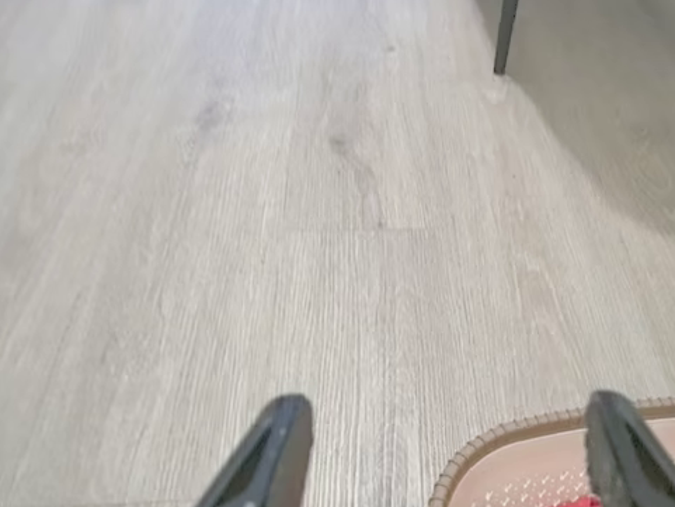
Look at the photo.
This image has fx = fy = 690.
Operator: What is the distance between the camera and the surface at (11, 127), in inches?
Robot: That's 36.5 inches.
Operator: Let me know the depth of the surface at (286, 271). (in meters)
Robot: Maybe 0.709 meters.
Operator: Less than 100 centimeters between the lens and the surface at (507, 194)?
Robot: yep
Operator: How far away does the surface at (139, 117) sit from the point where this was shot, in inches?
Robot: Looks like 36.4 inches.
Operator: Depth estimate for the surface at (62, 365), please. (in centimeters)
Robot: Around 64.6 centimeters.
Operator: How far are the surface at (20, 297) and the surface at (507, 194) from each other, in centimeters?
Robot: I get 50.8 centimeters.
